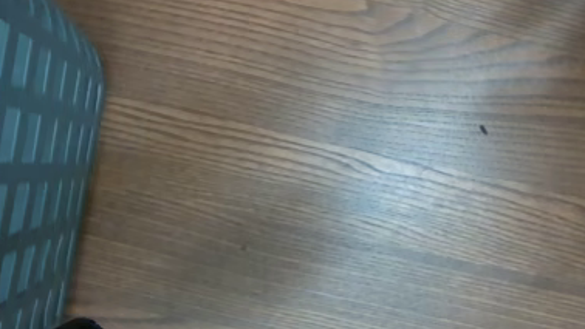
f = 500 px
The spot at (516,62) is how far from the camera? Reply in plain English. Measured from the camera, the spot at (516,62) is 0.403 meters away.
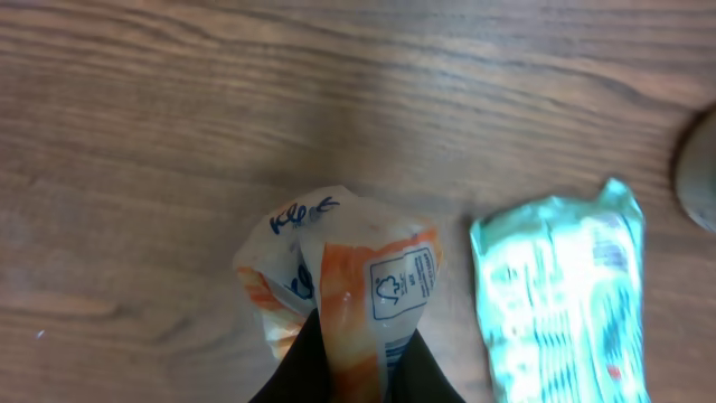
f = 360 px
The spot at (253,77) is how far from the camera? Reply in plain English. Measured from the camera, the spot at (253,77) is 0.171 meters away.
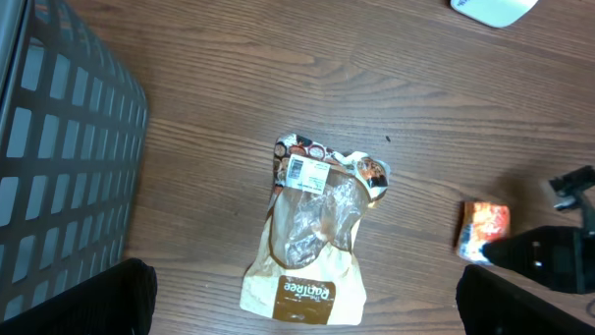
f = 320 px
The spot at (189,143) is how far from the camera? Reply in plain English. Measured from the camera, the spot at (189,143) is 0.397 meters away.
